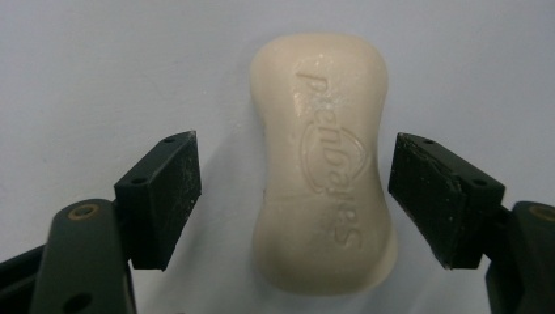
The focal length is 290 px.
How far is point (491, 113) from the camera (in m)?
0.130
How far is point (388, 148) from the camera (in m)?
0.126
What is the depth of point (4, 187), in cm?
11.7
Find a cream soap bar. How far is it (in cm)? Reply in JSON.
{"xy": [325, 242], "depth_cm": 9.1}
